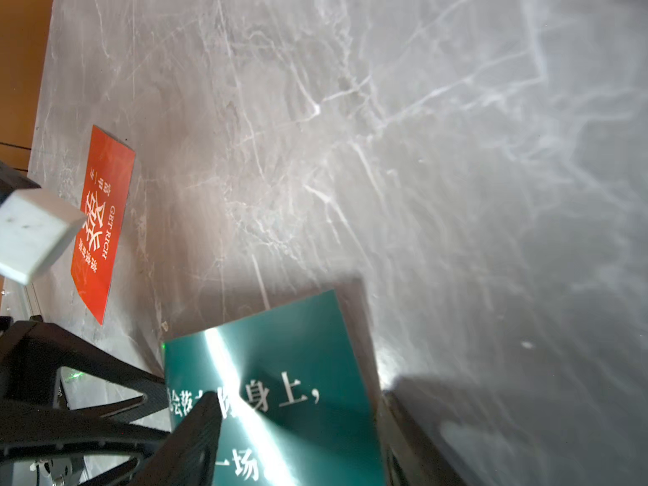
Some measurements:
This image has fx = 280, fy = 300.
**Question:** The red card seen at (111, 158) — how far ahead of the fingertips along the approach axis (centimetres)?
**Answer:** Approx. 17.2 cm

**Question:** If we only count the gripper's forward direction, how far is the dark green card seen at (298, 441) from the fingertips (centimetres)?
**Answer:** Approx. 0.7 cm

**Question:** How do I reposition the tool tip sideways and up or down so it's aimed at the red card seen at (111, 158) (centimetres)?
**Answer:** Left by 15.4 cm, up by 4.5 cm

